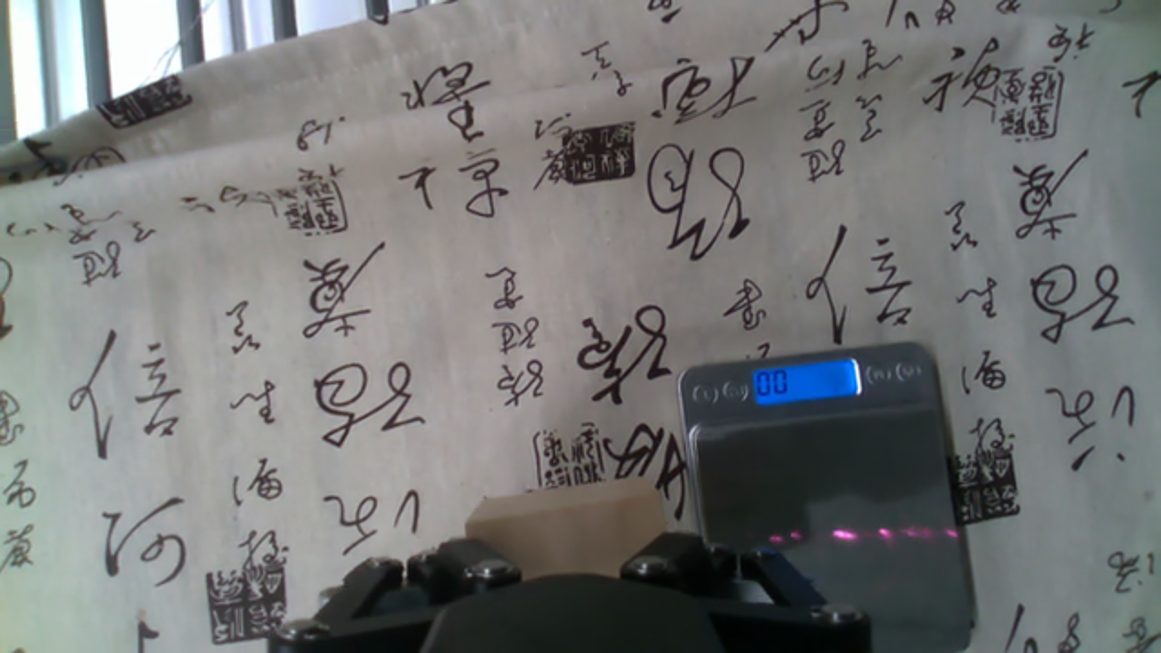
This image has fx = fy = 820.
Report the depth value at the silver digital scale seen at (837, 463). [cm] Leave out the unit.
32.2
